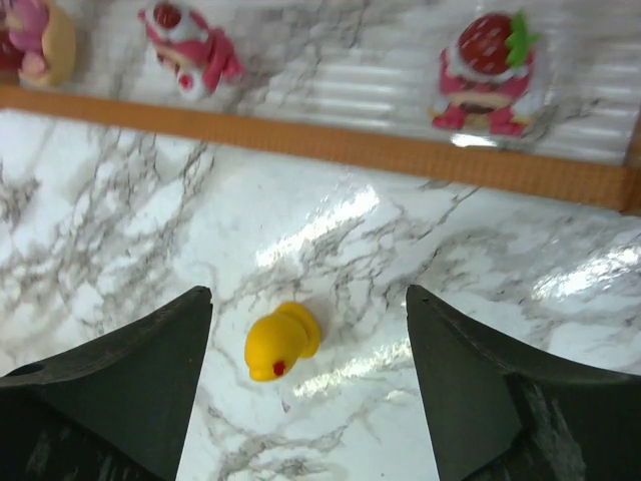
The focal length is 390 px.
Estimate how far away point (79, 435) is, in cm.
6.9
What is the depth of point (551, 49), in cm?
20.5
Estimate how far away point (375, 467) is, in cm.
27.6
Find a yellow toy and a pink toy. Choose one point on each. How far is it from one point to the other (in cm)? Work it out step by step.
Yellow toy: at (285, 336), depth ≈ 23.8 cm
Pink toy: at (196, 50), depth ≈ 21.6 cm
Offset in the image plane ≈ 16.9 cm
Depth offset = 23.8 - 21.6 = 2.2 cm
Total distance = sqrt(offset in the image plane^2 + depth offset^2) = sqrt(16.9^2 + 2.2^2) = 17.0 cm
